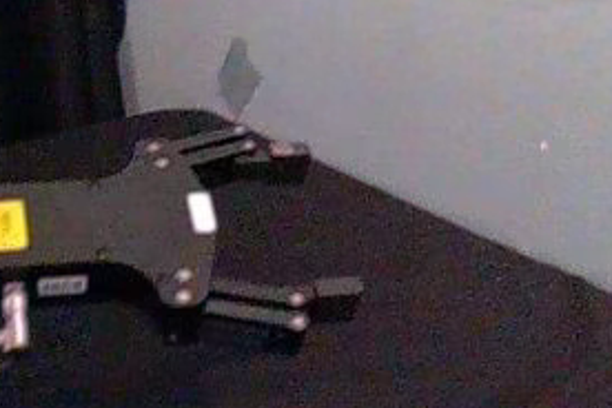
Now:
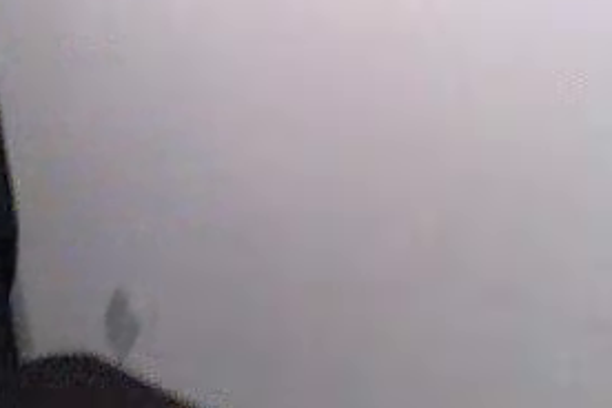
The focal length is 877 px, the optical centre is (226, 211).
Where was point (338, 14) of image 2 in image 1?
out of view
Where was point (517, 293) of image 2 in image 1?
out of view
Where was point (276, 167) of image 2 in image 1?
out of view
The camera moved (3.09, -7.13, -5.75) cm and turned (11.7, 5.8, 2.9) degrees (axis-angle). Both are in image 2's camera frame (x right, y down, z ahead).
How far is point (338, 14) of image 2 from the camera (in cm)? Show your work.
In image 1: out of view, so can't triangulate
Depth by eye ≈ 57.1 cm
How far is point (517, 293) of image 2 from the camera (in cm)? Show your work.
In image 1: out of view, so can't triangulate
Depth by eye ≈ 50.8 cm
